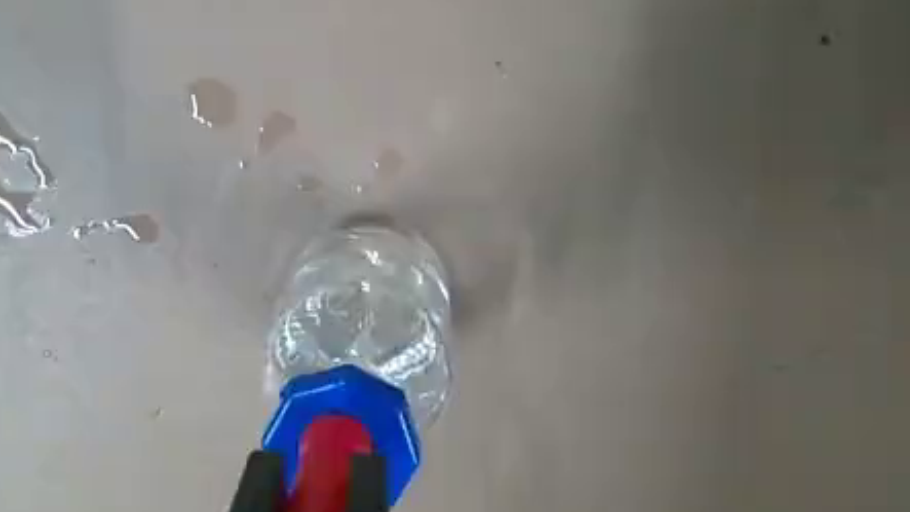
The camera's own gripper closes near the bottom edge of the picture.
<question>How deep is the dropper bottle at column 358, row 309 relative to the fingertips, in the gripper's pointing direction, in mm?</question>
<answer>67</answer>
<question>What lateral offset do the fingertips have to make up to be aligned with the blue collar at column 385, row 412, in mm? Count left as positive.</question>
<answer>-13</answer>
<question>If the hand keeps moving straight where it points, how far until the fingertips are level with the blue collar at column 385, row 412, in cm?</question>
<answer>2.1</answer>
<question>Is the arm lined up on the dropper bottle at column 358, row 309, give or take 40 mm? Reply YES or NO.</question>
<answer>YES</answer>
